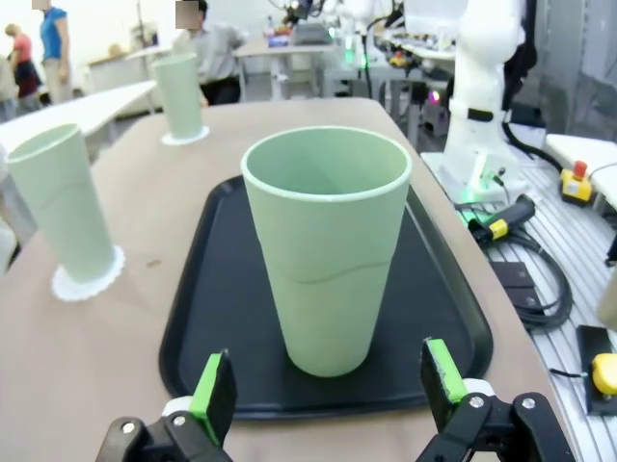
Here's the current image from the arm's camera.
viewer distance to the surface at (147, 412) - 219mm
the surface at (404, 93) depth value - 2489mm
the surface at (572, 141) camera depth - 817mm
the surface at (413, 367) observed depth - 247mm
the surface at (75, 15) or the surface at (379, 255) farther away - The surface at (75, 15)
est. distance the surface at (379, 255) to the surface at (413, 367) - 127mm
